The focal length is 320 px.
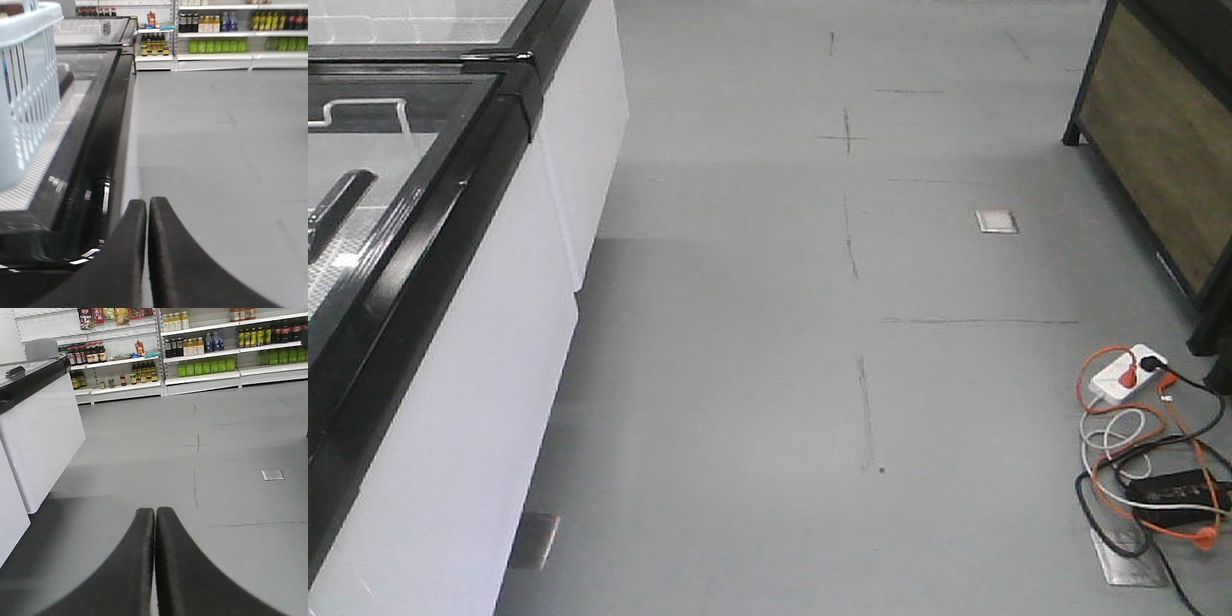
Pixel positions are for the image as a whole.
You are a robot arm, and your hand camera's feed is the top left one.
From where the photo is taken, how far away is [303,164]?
6.255 feet

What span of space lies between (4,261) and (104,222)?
0.300ft

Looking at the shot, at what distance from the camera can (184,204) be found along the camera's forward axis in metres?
1.601

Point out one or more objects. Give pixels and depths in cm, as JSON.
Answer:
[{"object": "light blue basket", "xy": [4, 96], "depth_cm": 27.5}, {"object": "black-framed freezer", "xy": [98, 161], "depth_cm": 40.6}]

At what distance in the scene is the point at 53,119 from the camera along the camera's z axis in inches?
18.61

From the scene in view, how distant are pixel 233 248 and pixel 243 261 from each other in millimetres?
70

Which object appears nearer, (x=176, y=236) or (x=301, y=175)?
(x=176, y=236)

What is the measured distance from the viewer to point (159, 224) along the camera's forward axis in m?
0.104

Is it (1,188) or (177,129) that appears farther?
(177,129)

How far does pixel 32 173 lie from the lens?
1.182ft

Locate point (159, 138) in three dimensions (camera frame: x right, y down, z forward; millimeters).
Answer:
(38, -112, 2244)

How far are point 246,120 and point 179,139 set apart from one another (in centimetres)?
60.4

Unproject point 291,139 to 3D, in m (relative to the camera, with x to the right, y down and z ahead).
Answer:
(0.938, -0.104, 2.199)

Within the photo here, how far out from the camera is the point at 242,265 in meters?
1.272

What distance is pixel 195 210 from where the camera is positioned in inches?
61.42

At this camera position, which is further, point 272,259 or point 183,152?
point 183,152

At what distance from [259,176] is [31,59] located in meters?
1.650

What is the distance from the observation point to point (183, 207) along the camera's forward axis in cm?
158.1
